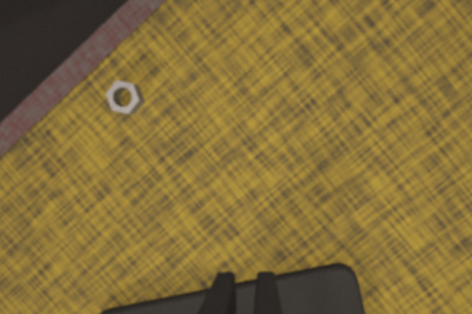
**how much do i slide the jaws over and up or down so they're lined up on the nut
Give it in millimetres.**
78 left; 32 up

**Give me the depth of the nut. Give it in millimetres. Number only.**
218

**What's the along-axis gap between the gripper tips and the spot at pixel [245, 183] (millimetres)? Number only.**
108

**Relative to my fingertips, how far to the side is the spot at pixel [245, 183] (millimetres)?**
9 left

